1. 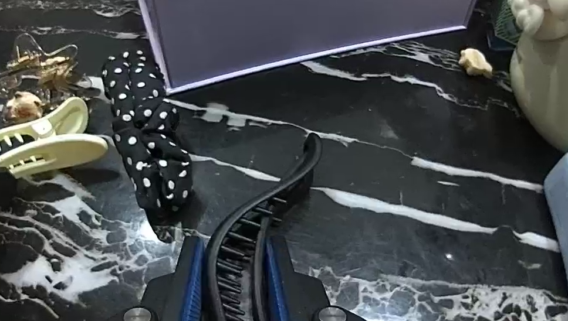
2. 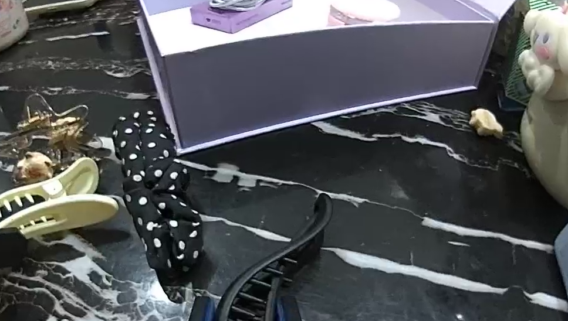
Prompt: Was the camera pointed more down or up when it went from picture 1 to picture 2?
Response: up

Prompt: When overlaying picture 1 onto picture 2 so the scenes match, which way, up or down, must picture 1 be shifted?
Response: down

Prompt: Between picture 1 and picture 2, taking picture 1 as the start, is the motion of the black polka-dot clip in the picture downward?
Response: yes

